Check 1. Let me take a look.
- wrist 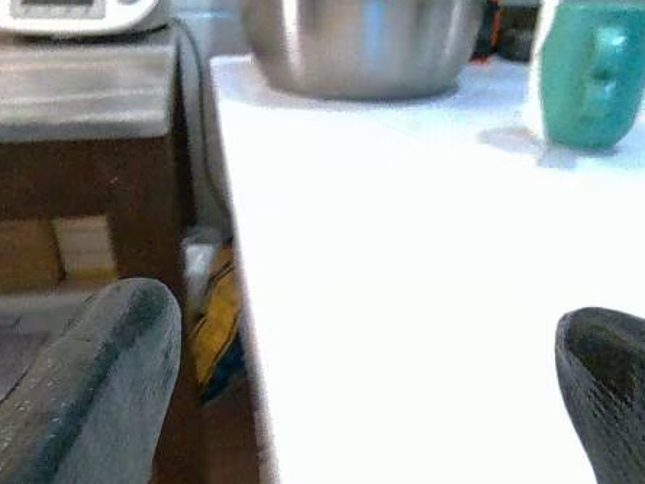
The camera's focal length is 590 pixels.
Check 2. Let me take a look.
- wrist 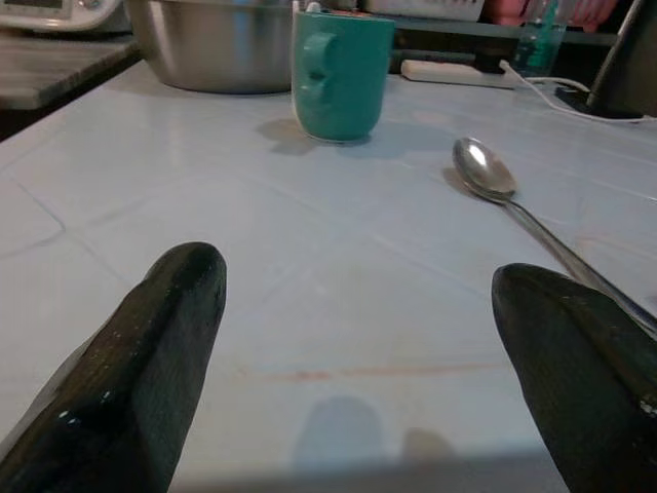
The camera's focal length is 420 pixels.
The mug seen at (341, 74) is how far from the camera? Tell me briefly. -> I'd say 30.7 cm.
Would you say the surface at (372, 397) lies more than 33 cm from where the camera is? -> no
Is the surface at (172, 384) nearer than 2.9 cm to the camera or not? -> no
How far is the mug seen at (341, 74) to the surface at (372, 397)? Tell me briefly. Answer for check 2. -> About 24.5 cm, straight-line.
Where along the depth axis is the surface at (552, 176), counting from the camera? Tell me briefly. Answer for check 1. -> 36.8 cm or so.
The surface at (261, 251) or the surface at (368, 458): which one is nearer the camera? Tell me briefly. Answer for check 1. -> The surface at (368, 458) is closer.
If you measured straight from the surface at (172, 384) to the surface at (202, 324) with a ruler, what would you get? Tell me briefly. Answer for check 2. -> 1.7 cm or so.
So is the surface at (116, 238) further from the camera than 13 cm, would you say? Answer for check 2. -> yes
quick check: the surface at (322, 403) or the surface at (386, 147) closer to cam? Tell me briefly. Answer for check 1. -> The surface at (322, 403) is nearer the lens.
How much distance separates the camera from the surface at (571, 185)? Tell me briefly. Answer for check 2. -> It's roughly 31.7 cm from the lens.
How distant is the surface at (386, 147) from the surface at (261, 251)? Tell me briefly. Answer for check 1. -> It's about 18.1 cm.
